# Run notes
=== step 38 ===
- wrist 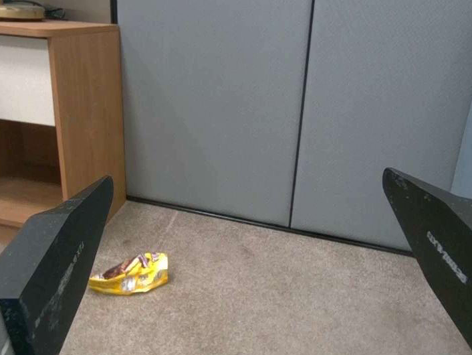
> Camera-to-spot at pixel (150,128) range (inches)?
39.7
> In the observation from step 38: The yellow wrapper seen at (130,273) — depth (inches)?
28.8
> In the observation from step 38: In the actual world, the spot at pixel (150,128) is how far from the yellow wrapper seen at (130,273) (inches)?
15.5
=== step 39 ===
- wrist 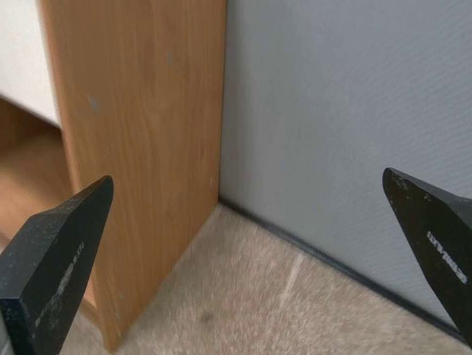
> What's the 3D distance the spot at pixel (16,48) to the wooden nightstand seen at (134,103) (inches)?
4.7
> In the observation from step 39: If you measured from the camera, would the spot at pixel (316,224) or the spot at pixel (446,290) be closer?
spot at pixel (446,290)
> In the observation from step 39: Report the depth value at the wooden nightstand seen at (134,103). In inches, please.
14.4
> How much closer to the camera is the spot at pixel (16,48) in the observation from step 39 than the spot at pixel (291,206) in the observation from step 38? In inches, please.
27.7
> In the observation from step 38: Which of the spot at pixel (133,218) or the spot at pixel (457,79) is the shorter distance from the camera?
spot at pixel (457,79)
